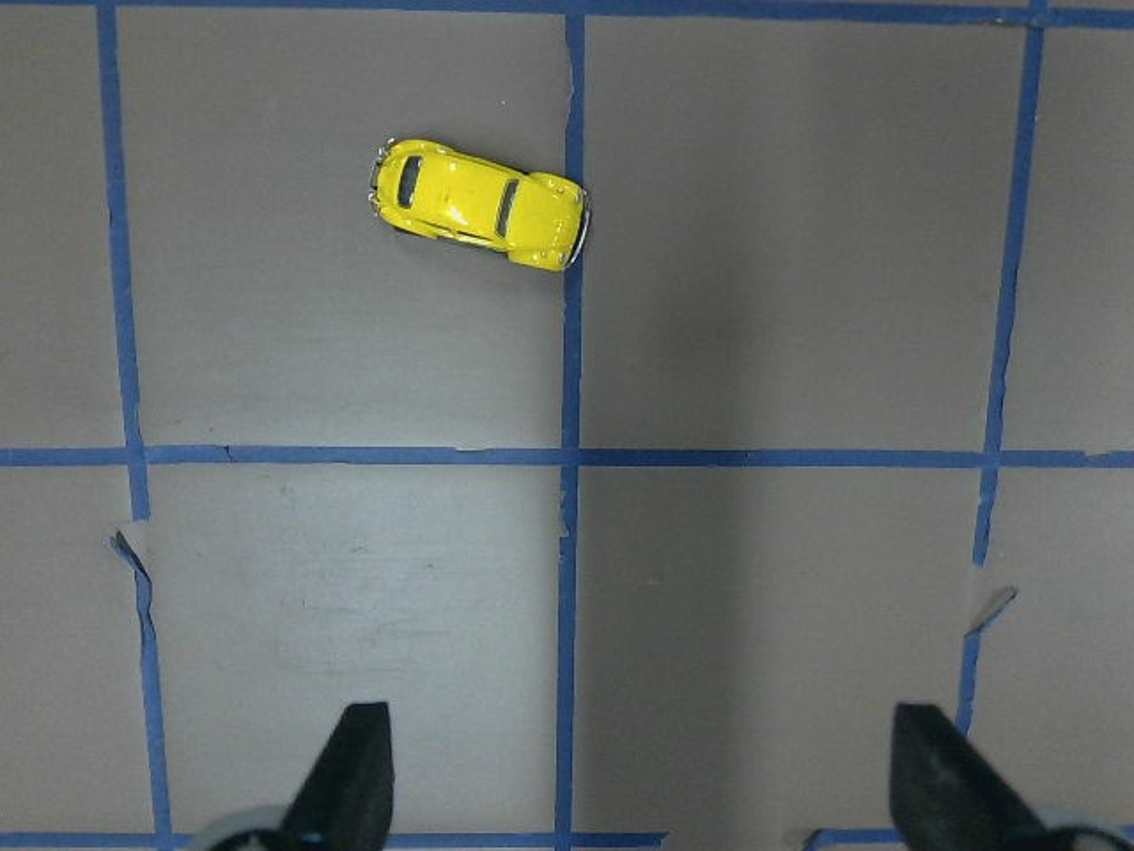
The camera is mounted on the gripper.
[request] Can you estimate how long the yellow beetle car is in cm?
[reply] Around 11.3 cm, longest side.
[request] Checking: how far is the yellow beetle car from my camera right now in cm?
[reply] 41.3 cm or so.
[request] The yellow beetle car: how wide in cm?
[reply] 4.2 cm, roughly.
